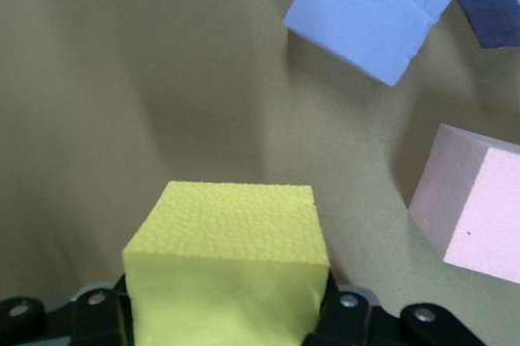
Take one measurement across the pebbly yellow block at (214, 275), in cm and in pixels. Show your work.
Real size ≈ 5.7 cm
Endpoints: (126, 275), (327, 275)
Apparent size = 327 - 126 = 201 px
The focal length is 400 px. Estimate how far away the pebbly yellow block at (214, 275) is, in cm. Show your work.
Depth = focal length × real size / apparent size = 400 × 5.7 / 201 = 11.3 cm
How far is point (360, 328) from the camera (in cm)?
10.0
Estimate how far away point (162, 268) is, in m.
0.11
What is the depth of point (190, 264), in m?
0.11
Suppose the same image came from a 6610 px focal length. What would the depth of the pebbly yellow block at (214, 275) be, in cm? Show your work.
Depth = focal length × real size / apparent size = 6610 × 5.7 / 201 = 187.4 cm
